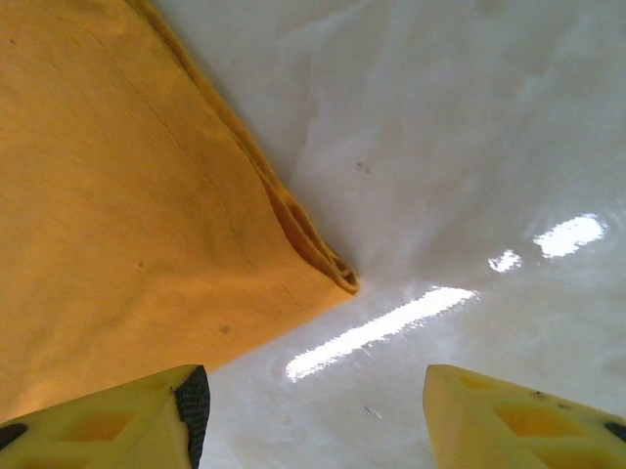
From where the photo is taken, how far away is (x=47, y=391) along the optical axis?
174 mm

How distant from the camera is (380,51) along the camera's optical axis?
0.305ft

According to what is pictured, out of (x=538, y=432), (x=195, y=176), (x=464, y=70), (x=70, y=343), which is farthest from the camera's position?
(x=70, y=343)

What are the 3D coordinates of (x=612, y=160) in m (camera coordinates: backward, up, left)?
(-0.092, 0.019, -0.073)

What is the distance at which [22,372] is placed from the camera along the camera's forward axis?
172mm

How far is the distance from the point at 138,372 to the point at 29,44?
0.392 ft

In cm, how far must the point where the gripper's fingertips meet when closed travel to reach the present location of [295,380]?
5.1

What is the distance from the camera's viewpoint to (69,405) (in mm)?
70

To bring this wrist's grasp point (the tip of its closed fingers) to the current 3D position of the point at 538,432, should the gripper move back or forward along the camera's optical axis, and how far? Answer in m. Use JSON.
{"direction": "back", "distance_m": 0.022}

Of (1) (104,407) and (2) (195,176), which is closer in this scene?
(1) (104,407)

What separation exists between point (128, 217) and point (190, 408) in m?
0.071

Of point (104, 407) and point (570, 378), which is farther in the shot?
point (570, 378)

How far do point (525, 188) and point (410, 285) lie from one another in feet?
0.136

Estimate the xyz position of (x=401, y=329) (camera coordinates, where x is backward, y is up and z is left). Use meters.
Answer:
(-0.123, -0.029, -0.028)

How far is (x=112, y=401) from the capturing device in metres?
0.072

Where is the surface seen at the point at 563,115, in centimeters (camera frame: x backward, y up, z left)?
(-9.1, 2.9, -6.0)

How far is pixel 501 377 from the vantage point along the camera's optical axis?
12.3cm

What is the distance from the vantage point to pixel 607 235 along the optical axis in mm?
99

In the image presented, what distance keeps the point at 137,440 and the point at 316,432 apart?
10.3cm

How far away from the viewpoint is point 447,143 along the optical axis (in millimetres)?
98

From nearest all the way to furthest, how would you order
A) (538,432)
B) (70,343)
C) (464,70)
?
(538,432) < (464,70) < (70,343)

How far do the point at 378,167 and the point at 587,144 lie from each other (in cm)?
5.0

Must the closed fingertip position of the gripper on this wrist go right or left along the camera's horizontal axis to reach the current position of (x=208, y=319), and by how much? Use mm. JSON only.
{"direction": "left", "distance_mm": 37}

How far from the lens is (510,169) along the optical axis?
0.321ft

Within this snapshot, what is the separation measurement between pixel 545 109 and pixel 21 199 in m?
0.163

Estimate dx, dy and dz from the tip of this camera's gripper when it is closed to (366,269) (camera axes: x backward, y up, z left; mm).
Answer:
(-24, 26, -16)

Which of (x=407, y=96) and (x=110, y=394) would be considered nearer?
(x=110, y=394)
